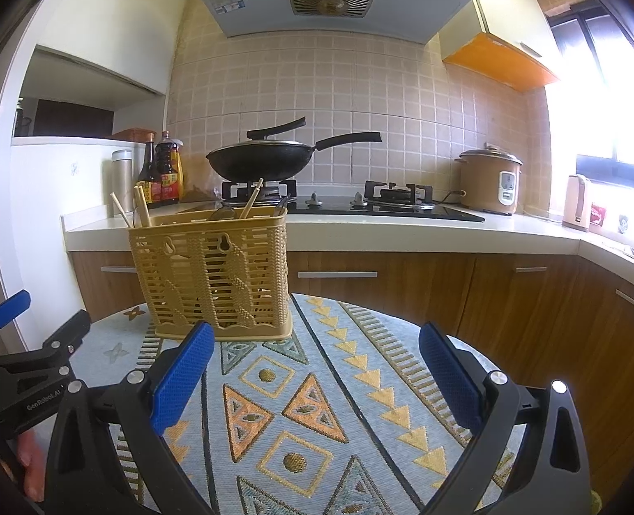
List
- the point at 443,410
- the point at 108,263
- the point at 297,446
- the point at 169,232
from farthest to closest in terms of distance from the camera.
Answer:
the point at 108,263, the point at 169,232, the point at 443,410, the point at 297,446

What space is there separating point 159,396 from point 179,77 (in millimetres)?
1267

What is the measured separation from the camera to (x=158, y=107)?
0.812 meters

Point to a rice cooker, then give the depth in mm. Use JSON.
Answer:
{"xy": [490, 181], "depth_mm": 735}

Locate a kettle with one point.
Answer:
(577,201)

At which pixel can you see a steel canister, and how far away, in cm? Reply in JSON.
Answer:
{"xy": [121, 176], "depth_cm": 55.9}

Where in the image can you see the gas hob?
(353, 201)

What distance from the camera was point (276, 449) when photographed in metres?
0.154

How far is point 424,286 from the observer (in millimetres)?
481

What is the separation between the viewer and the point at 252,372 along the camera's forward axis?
0.237 metres

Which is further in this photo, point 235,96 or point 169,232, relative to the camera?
point 235,96

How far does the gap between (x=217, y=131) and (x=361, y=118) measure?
23.28 inches

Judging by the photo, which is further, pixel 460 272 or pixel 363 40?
pixel 363 40

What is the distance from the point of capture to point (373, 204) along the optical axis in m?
0.675

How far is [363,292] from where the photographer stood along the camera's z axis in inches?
18.71

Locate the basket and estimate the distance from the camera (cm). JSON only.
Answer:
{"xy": [213, 275], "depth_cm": 25.2}

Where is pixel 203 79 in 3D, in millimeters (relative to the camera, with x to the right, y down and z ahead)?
(-492, -767, 814)

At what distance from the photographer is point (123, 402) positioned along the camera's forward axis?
0.157 feet

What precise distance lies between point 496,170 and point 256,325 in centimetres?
92.3

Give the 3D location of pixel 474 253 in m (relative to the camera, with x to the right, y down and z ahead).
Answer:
(0.330, -0.007, 0.458)

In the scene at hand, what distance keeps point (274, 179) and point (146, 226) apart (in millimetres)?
476

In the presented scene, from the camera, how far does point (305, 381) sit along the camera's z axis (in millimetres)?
227
